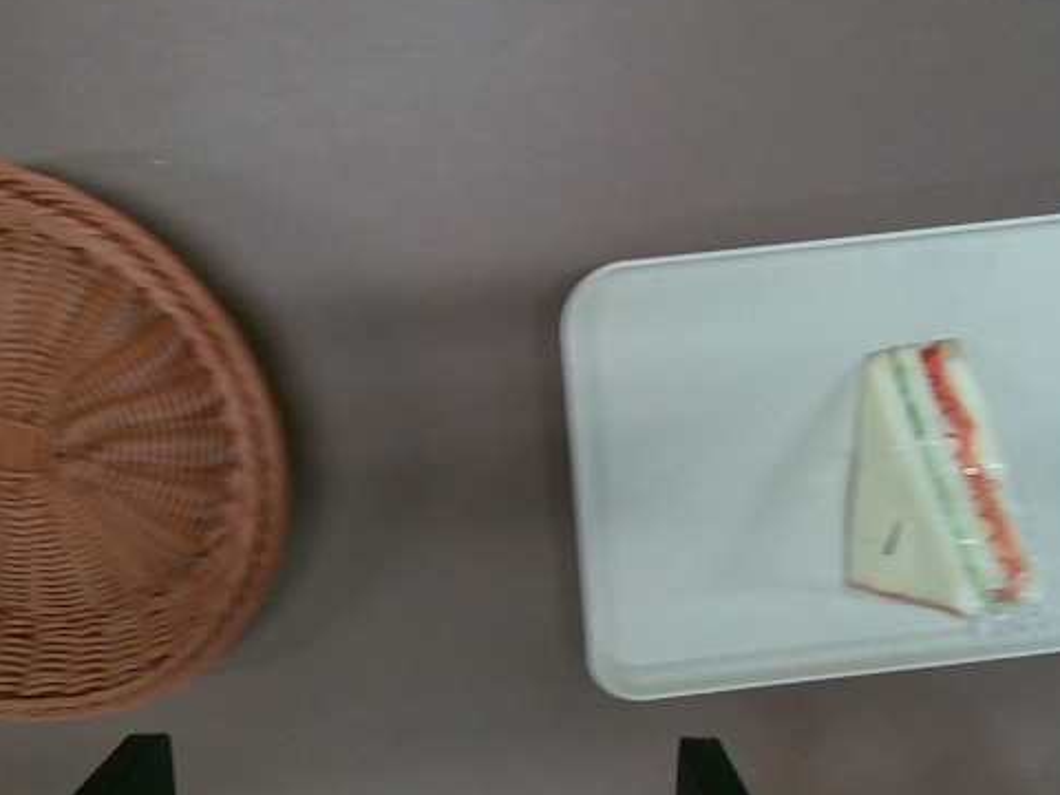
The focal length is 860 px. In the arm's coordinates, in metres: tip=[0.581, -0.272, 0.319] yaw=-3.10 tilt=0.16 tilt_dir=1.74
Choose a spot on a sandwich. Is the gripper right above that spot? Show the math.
Sandwich: at (939, 478)
Going straight down, the gripper lands at: (456, 382)
Error right in the picture ≈ 0.241 m
Error up in the picture ≈ -0.040 m
Picture right, in the arm's axes = (cos(yaw), sin(yaw)) = (cos(-3.10), sin(-3.10)) = (-0.999, -0.042)
Picture up, in the arm's axes = (-sin(yaw), cos(yaw)) = (0.042, -0.999)
Move = error right × picture right + error up × picture up = 0.241 × (-0.999, -0.042) + (-0.040) × (0.042, -0.999) = (-0.242, 0.030) m
Goal = tip + move = (0.581, -0.272) + (-0.242, 0.030) = (0.339, -0.242) m
Length of the move = √((-0.242)² + 0.030²) = 0.244 m
Lined up (within 0.02 m)? 0.244 ≥ 0.02, so no
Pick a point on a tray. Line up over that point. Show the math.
Tray: at (690, 486)
Going straight down, the gripper lands at: (456, 382)
Error right in the picture ≈ 0.131 m
Error up in the picture ≈ -0.062 m
Picture right, in the arm's axes = (cos(yaw), sin(yaw)) = (cos(-3.10), sin(-3.10)) = (-0.999, -0.042)
Picture up, in the arm's axes = (-sin(yaw), cos(yaw)) = (0.042, -0.999)
Move = error right × picture right + error up × picture up = 0.131 × (-0.999, -0.042) + (-0.062) × (0.042, -0.999) = (-0.133, 0.056) m
Goal = tip + move = (0.581, -0.272) + (-0.133, 0.056) = (0.448, -0.216) m
Length of the move = √((-0.133)² + 0.056²) = 0.144 m
Already lined up (within 0.02 m)? 0.144 ≥ 0.02, so no
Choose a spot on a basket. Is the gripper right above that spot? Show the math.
Basket: at (7, 431)
Going straight down, the gripper lands at: (456, 382)
Error right in the picture ≈ -0.239 m
Error up in the picture ≈ -0.019 m
Picture right, in the arm's axes = (cos(yaw), sin(yaw)) = (cos(-3.10), sin(-3.10)) = (-0.999, -0.042)
Picture up, in the arm's axes = (-sin(yaw), cos(yaw)) = (0.042, -0.999)
Move = error right × picture right + error up × picture up = -0.239 × (-0.999, -0.042) + (-0.019) × (0.042, -0.999) = (0.238, 0.029) m
Goal = tip + move = (0.581, -0.272) + (0.238, 0.029) = (0.819, -0.243) m
Length of the move = √(0.238² + 0.029²) = 0.240 m
Lined up (within 0.02 m)? 0.240 ≥ 0.02, so no
